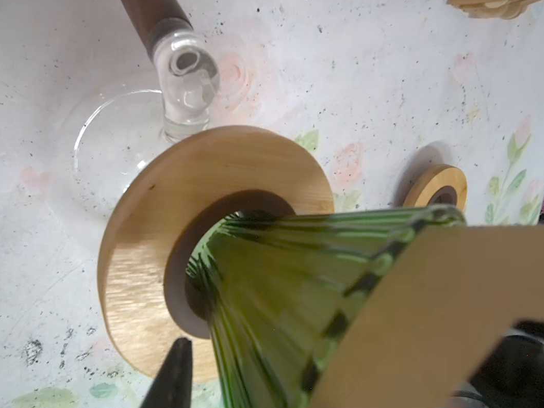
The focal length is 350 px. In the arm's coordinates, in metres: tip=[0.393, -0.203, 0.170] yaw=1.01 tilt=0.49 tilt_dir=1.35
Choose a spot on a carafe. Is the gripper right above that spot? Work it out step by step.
Carafe: pixel (99, 140)
Spot straight below the gripper: (185, 284)
Gap right in the picture ~ -0.011 m
Gap up in the picture ~ 0.024 m
Picture right, in the arm's axes = (cos(yaw), sin(yaw)) = (cos(1.01), sin(1.01)) = (0.532, 0.847)
Picture up, in the arm's axes = (-sin(yaw), cos(yaw)) = (-0.847, 0.532)
Move = gap right * picture right + gap up * picture up = -0.011 * (0.532, 0.847) + 0.024 * (-0.847, 0.532) = (-0.026, 0.003) m
New position = tip + move = (0.393, -0.203) + (-0.026, 0.003) = (0.367, -0.200) m
Length of the move = sqrt((-0.026)**2 + 0.003**2) = 0.026 m
Lined up (within 0.02 m)? 0.026 >= 0.02, so no
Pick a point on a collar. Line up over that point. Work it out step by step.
Collar: pixel (143, 237)
Spot straight below the gripper: (185, 284)
Gap right in the picture ~ -0.013 m
Gap up in the picture ~ 0.021 m
Picture right, in the arm's axes = (cos(yaw), sin(yaw)) = (cos(1.01), sin(1.01)) = (0.532, 0.847)
Picture up, in the arm's axes = (-sin(yaw), cos(yaw)) = (-0.847, 0.532)
Move = gap right * picture right + gap up * picture up = -0.013 * (0.532, 0.847) + 0.021 * (-0.847, 0.532) = (-0.025, 0.000) m
New position = tip + move = (0.393, -0.203) + (-0.025, 0.000) = (0.368, -0.203) m
Length of the move = sqrt((-0.025)**2 + 0.000**2) = 0.025 m
Lined up before the move (within 0.02 m)? 0.025 >= 0.02, so no
